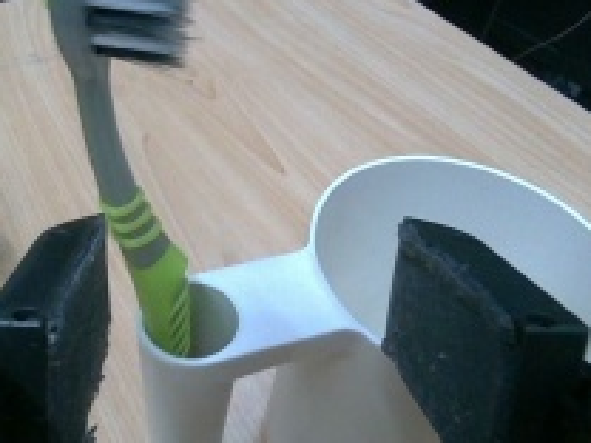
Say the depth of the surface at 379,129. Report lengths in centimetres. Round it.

About 36 cm.

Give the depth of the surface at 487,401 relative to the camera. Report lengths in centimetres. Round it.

It's roughly 8 cm from the lens.

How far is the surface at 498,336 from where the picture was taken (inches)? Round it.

Estimated at 3 in.

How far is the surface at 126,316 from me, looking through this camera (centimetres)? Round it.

The surface at 126,316 sits about 24 cm away.

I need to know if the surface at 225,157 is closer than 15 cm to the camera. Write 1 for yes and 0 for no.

0

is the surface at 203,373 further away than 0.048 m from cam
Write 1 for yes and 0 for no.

1

